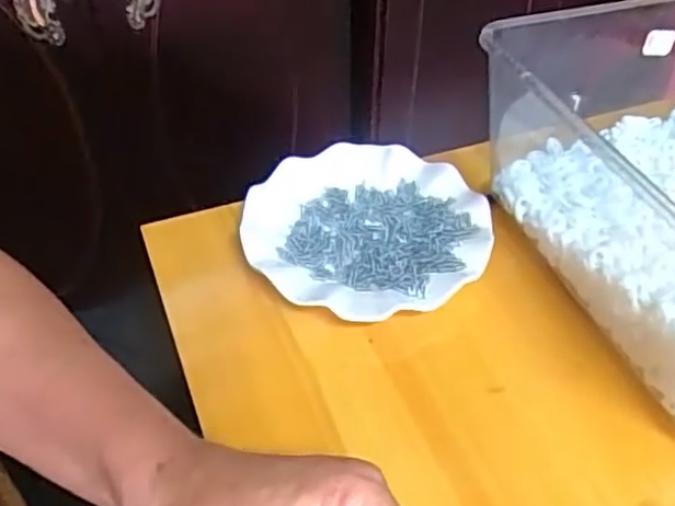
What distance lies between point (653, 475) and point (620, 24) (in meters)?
0.328

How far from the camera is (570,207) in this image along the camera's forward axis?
50.6 cm

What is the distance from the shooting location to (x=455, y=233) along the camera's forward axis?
0.521 m

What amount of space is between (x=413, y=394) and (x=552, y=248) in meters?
0.146

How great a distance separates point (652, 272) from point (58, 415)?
13.88 inches

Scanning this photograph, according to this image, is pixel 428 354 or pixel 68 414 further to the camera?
pixel 428 354

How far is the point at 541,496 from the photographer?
388 millimetres

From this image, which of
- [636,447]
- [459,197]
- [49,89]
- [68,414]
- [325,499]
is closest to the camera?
[325,499]

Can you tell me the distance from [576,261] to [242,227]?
0.780 feet

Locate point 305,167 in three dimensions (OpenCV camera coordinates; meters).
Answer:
(-0.027, -0.071, 0.572)

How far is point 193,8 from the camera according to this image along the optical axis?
830 mm

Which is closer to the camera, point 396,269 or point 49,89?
point 396,269

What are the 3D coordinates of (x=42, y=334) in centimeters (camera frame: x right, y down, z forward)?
(-14.1, 3.9, 33.1)

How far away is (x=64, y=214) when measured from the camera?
0.854 metres

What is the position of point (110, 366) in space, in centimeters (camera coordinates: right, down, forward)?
(-10.7, 5.4, 32.8)

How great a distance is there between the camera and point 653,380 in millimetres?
419

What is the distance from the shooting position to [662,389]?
1.357ft

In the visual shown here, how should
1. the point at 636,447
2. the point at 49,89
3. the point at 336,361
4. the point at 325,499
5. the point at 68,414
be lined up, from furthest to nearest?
1. the point at 49,89
2. the point at 336,361
3. the point at 636,447
4. the point at 68,414
5. the point at 325,499

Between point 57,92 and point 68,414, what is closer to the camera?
point 68,414

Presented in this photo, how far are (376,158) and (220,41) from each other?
0.387 metres

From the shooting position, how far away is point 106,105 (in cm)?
83.3

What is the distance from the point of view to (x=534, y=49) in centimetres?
53.7

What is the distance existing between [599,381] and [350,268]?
184 mm
